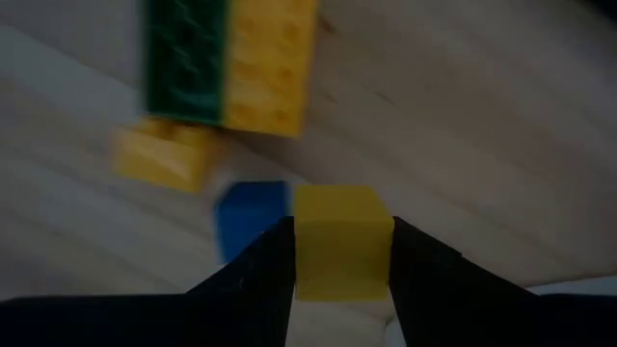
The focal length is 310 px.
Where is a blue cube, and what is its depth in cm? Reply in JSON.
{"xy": [249, 217], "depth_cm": 13.2}
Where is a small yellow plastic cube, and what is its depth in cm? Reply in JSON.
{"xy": [339, 240], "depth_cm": 9.6}
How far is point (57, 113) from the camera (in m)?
0.148
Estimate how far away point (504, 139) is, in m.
0.152
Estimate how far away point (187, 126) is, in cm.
12.5
